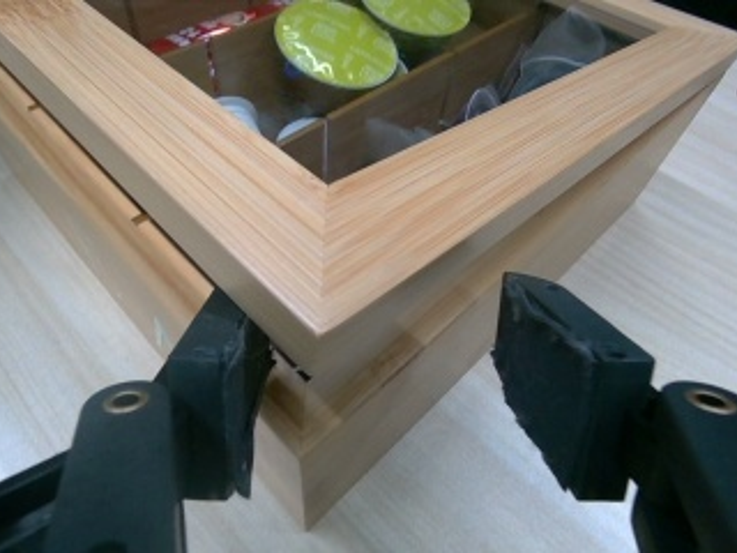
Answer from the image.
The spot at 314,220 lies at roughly 8.6 cm from the camera.
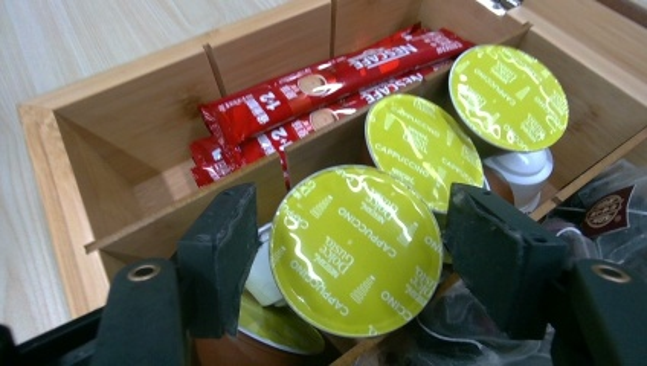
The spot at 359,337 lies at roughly 9.2 cm from the camera.
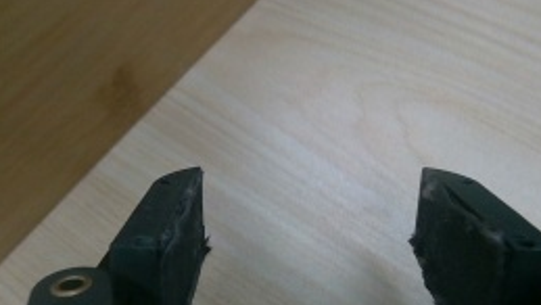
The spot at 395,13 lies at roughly 16.4 cm from the camera.
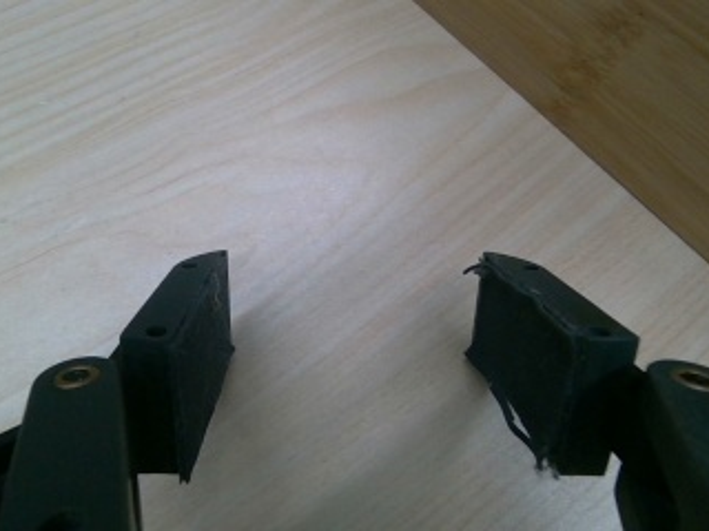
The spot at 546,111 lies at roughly 13.9 cm from the camera.
